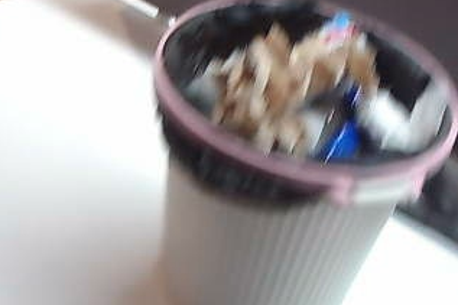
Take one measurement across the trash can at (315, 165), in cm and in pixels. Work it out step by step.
Actual size ≈ 21.3 cm
Edge pixels: (168, 172), (444, 159)
Apparent size = √((444 − 168)² + (172 − 159)²) = 276 px
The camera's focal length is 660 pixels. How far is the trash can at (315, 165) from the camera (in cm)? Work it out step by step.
Depth = focal length × actual size ÷ apparent size = 660 × 21.3 ÷ 276 = 50.9 cm
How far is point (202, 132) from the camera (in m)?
0.46
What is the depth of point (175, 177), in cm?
52.9
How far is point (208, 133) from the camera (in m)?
0.45
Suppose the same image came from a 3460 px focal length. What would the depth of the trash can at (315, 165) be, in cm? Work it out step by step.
Depth = focal length × actual size ÷ apparent size = 3460 × 21.3 ÷ 276 = 267.0 cm
